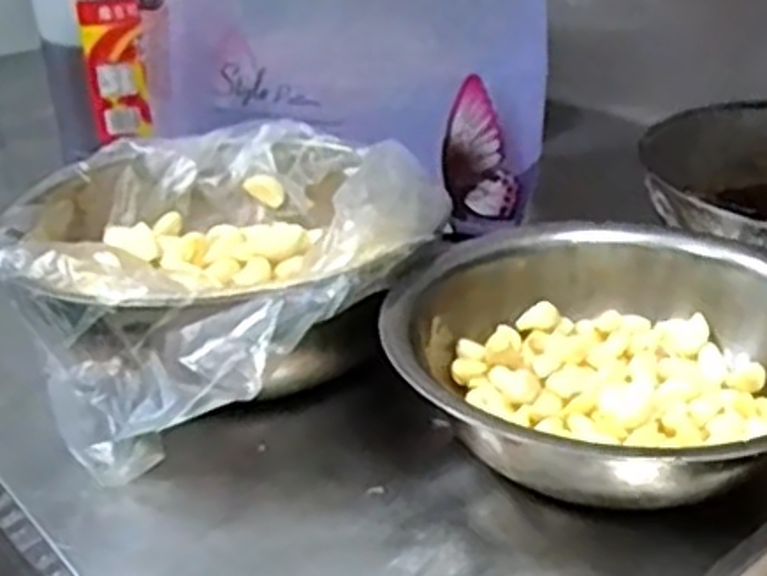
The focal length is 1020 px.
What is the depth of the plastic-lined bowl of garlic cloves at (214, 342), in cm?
71.5
